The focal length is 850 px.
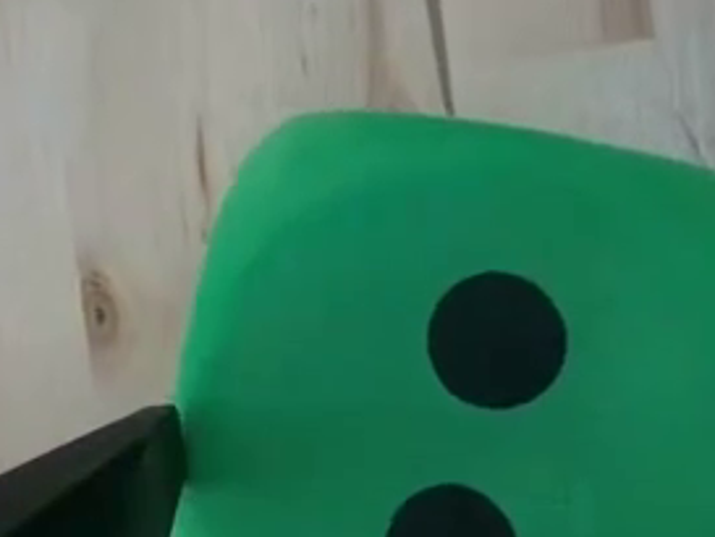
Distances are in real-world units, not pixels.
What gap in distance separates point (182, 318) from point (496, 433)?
0.340 ft

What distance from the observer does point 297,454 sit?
0.108m

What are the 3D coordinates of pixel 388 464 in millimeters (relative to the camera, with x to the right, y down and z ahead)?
(4, 25, 106)

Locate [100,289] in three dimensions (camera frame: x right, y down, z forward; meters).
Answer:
(-0.057, 0.005, 0.194)

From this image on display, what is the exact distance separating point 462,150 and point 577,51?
0.267 ft

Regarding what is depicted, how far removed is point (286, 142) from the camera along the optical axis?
0.120 m

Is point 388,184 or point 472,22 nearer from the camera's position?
point 388,184

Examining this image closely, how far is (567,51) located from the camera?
177mm

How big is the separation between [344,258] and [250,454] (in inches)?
1.09

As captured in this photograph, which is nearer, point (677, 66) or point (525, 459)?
point (525, 459)

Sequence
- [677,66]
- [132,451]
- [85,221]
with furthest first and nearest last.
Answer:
[85,221]
[677,66]
[132,451]

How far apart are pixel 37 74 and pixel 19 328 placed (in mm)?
57

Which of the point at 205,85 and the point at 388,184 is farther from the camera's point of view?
the point at 205,85

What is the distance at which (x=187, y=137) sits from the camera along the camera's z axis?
0.190 metres

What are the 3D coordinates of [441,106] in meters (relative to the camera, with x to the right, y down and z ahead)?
(0.018, -0.035, 0.181)

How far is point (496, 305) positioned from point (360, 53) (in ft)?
0.312

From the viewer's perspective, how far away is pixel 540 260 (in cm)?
10.4

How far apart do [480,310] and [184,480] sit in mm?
44

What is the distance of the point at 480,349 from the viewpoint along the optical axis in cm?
10.5

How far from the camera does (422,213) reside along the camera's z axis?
10.7 cm

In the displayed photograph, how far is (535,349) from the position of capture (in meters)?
0.104

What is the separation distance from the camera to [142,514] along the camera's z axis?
0.313 ft

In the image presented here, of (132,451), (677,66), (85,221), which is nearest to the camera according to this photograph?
(132,451)
